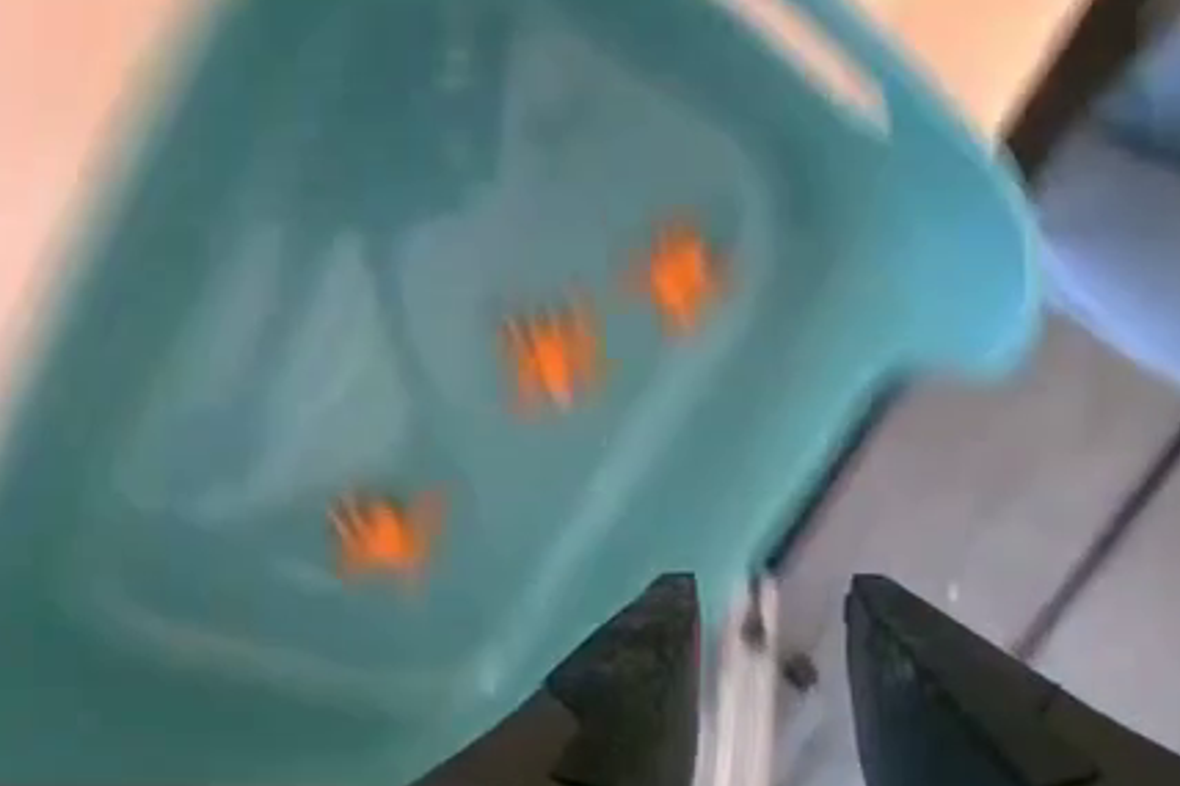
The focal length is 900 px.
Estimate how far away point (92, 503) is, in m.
0.195
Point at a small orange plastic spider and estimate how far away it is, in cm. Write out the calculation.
Location: (384, 528)
Edges: (334, 537), (436, 537)
Span in pixels = 436 - 334 = 102 px
Actual span ≈ 2.4 cm
Distance from the camera = focal length * actual span / span in pixels = 900 * 2.4 / 102 = 21.2 cm
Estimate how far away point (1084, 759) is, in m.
0.063
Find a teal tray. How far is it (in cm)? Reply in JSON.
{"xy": [448, 131], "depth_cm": 18.7}
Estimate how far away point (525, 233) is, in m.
0.203
